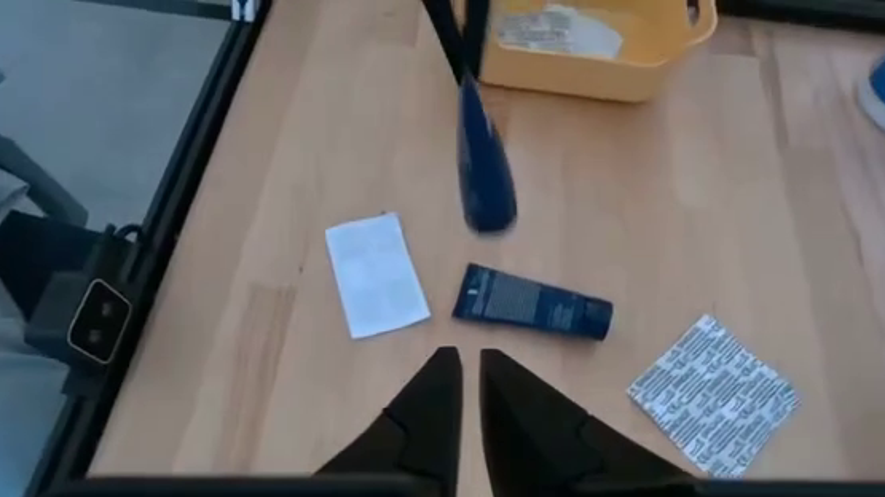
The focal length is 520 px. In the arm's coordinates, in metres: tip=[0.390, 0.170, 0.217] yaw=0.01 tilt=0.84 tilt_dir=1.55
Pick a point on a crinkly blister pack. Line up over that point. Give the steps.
Crinkly blister pack: at (713, 395)
Spot straight below the gripper: (430, 489)
Gap right in the image ~ 0.192 m
Gap up in the image ~ 0.060 m
Image right, in the arm's axes = (cos(yaw), sin(yaw)) = (cos(0.01), sin(0.01)) = (1.000, 0.010)
Image up, in the arm's axes = (-sin(yaw), cos(yaw)) = (-0.010, 1.000)
Move = gap right * image right + gap up * image up = 0.192 * (1.000, 0.010) + 0.060 * (-0.010, 1.000) = (0.191, 0.062) m
New position = tip + move = (0.390, 0.170) + (0.191, 0.062) = (0.581, 0.232) m
Length of the move = sqrt(0.191**2 + 0.062**2) = 0.201 m
Lined up to begin with (within 0.02 m)? 0.201 >= 0.02, so no
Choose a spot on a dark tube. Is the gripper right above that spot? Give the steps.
Dark tube: at (533, 303)
Spot straight below the gripper: (430, 489)
Gap right in the image ~ 0.068 m
Gap up in the image ~ 0.116 m
Image right, in the arm's axes = (cos(yaw), sin(yaw)) = (cos(0.01), sin(0.01)) = (1.000, 0.010)
Image up, in the arm's axes = (-sin(yaw), cos(yaw)) = (-0.010, 1.000)
Move = gap right * image right + gap up * image up = 0.068 * (1.000, 0.010) + 0.116 * (-0.010, 1.000) = (0.067, 0.117) m
New position = tip + move = (0.390, 0.170) + (0.067, 0.117) = (0.457, 0.287) m
Length of the move = sqrt(0.067**2 + 0.117**2) = 0.135 m
Lined up (within 0.02 m)? 0.135 >= 0.02, so no
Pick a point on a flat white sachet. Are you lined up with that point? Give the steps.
Flat white sachet: at (377, 274)
Spot straight below the gripper: (430, 489)
Gap right in the image ~ -0.039 m
Gap up in the image ~ 0.143 m
Image right, in the arm's axes = (cos(yaw), sin(yaw)) = (cos(0.01), sin(0.01)) = (1.000, 0.010)
Image up, in the arm's axes = (-sin(yaw), cos(yaw)) = (-0.010, 1.000)
Move = gap right * image right + gap up * image up = -0.039 * (1.000, 0.010) + 0.143 * (-0.010, 1.000) = (-0.040, 0.143) m
New position = tip + move = (0.390, 0.170) + (-0.040, 0.143) = (0.350, 0.313) m
Length of the move = sqrt((-0.040)**2 + 0.143**2) = 0.148 m
Lined up (within 0.02 m)? 0.148 >= 0.02, so no
